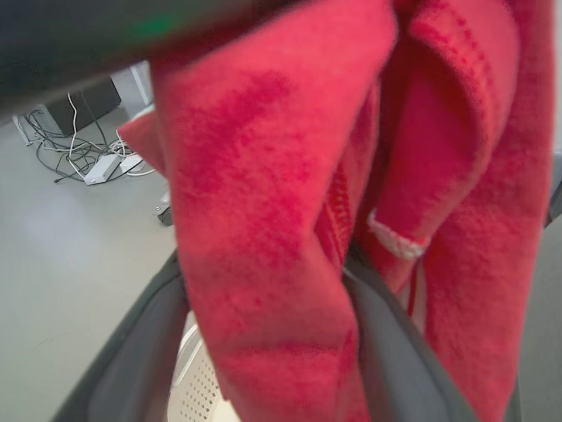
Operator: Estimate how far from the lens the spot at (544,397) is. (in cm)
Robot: 31.0 centimetres
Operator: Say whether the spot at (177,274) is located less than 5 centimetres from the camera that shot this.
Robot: nope
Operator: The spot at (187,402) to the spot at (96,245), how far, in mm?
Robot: 653 millimetres
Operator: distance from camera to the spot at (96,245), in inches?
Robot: 34.5 inches
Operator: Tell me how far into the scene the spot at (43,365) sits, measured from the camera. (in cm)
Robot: 60.0 centimetres
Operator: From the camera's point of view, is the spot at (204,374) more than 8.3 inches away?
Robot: yep
